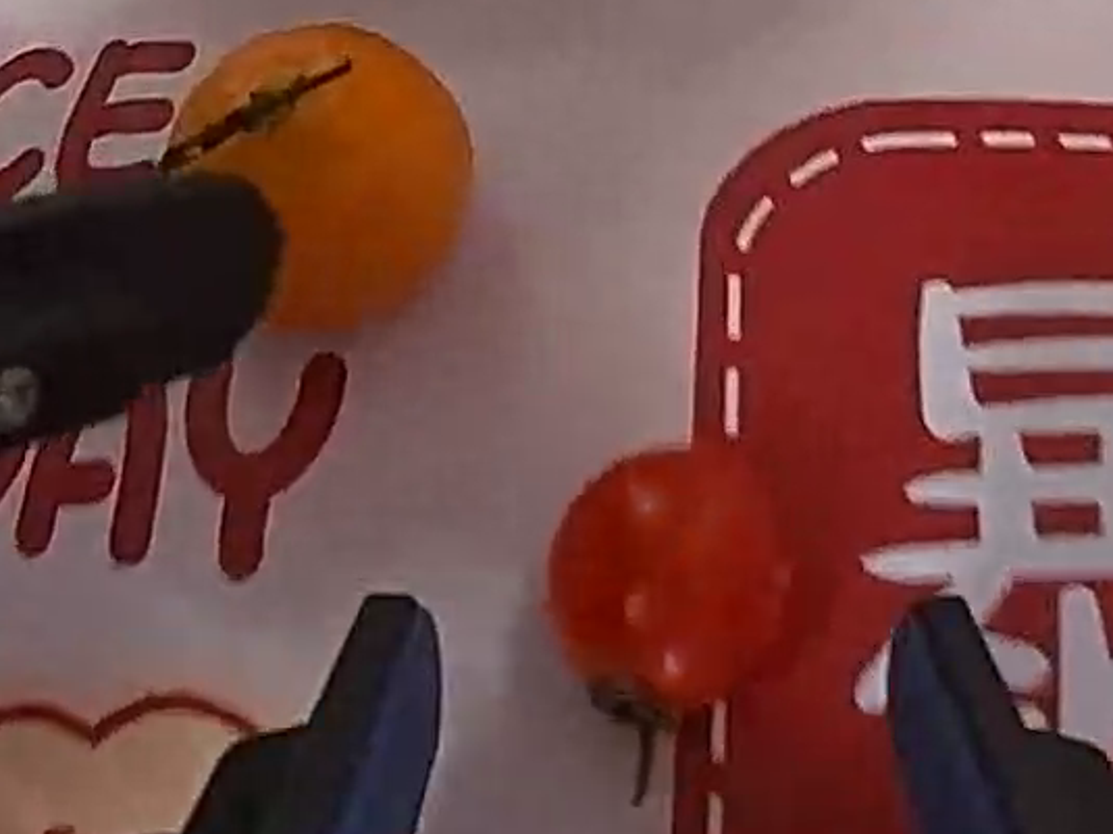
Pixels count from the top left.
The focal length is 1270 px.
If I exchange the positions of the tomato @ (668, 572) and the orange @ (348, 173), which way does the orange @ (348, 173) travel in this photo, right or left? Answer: Right.
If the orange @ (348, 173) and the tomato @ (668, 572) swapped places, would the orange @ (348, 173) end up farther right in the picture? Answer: Yes.
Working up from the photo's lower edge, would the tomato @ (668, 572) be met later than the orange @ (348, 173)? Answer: No.
